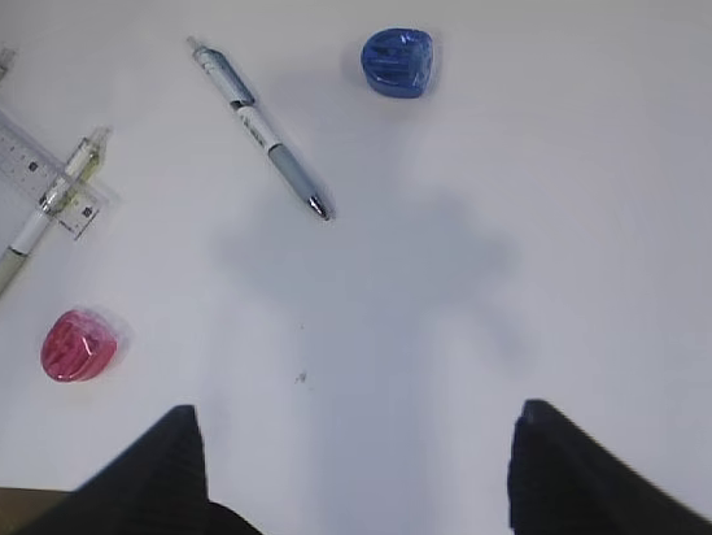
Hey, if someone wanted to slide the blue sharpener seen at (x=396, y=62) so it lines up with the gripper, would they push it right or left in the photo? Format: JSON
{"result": "left"}
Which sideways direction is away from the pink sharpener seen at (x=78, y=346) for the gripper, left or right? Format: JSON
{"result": "right"}
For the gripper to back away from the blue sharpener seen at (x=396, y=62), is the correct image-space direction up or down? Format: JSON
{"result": "down"}
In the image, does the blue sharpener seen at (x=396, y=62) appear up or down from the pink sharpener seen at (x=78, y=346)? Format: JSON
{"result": "up"}
